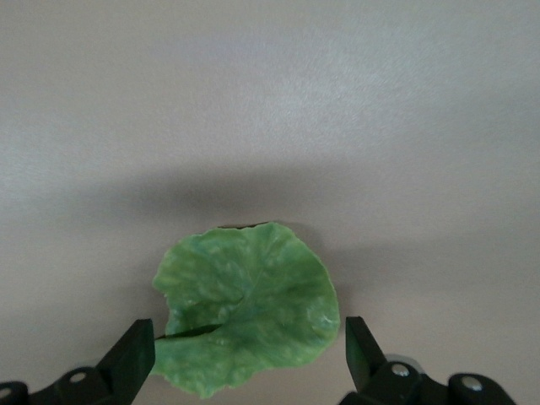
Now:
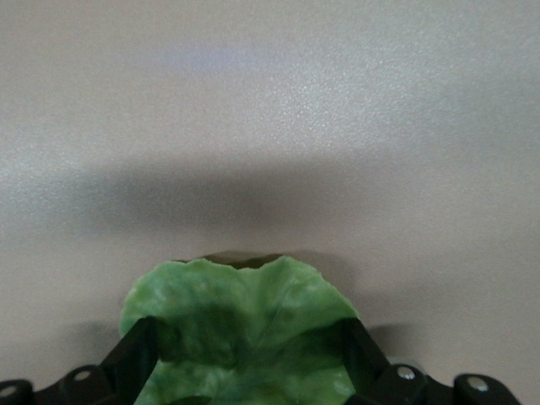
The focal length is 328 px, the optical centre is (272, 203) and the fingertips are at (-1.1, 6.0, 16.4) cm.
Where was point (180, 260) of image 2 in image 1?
[200, 231]
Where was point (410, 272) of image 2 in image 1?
[368, 237]
